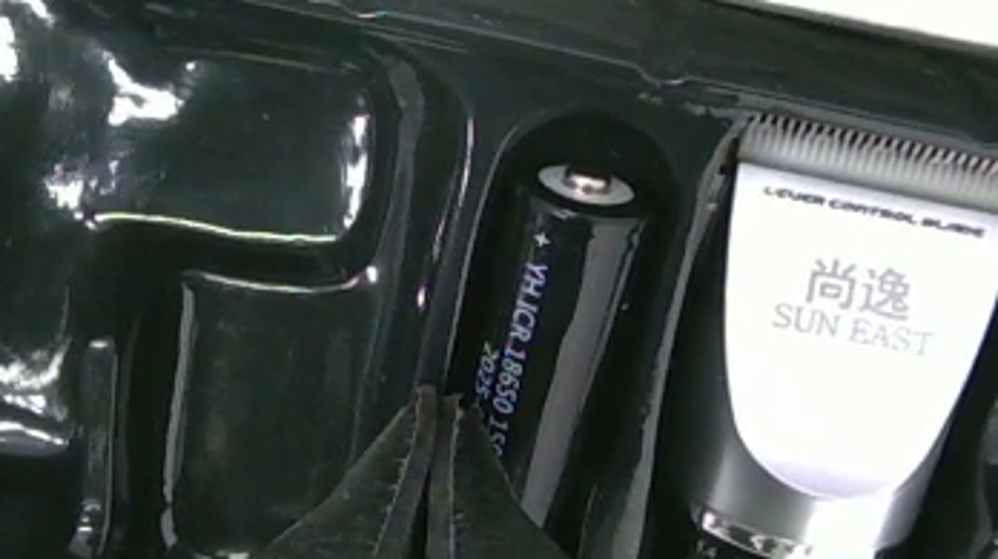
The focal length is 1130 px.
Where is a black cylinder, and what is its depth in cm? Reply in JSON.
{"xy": [549, 302], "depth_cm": 14.2}
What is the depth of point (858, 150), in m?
0.15
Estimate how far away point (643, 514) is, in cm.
15.6
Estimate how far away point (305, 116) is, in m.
0.17
